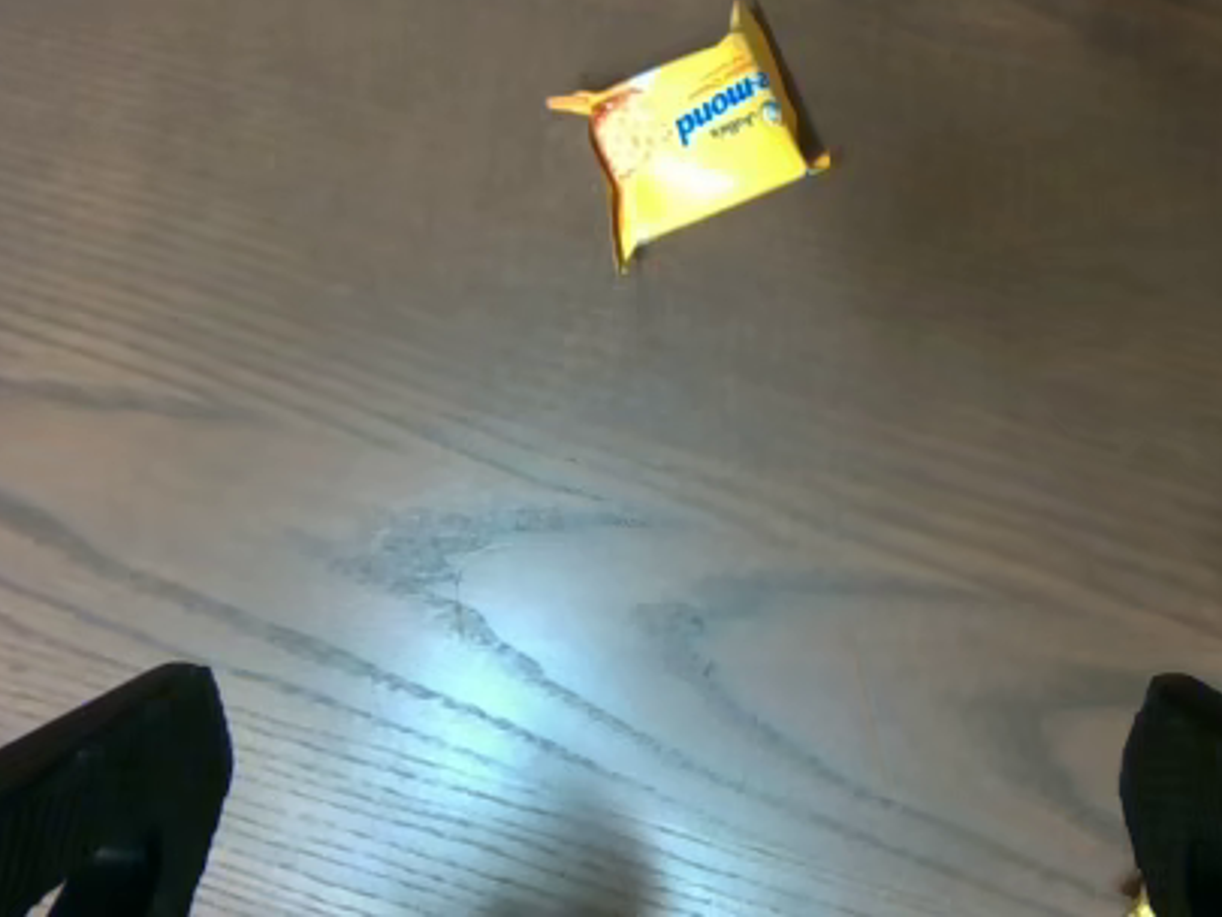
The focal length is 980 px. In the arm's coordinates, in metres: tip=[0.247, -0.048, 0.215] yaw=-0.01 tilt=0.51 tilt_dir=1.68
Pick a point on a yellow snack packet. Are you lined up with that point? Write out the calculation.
Yellow snack packet: pixel (698, 128)
Where the gripper would land: (713, 514)
Offset right in the image ≈ -0.004 m
Offset up in the image ≈ 0.119 m
Image right, in the arm's axes = (cos(yaw), sin(yaw)) = (cos(-0.01), sin(-0.01)) = (1.000, -0.010)
Image up, in the arm's axes = (-sin(yaw), cos(yaw)) = (0.010, 1.000)
Move = offset right * image right + offset up * image up = -0.004 * (1.000, -0.010) + 0.119 * (0.010, 1.000) = (-0.003, 0.119) m
New position = tip + move = (0.247, -0.048) + (-0.003, 0.119) = (0.244, 0.071) m
Length of the move = sqrt((-0.003)^2 + 0.119^2) = 0.119 m
Lined up (within 0.02 m)? 0.119 >= 0.02, so no
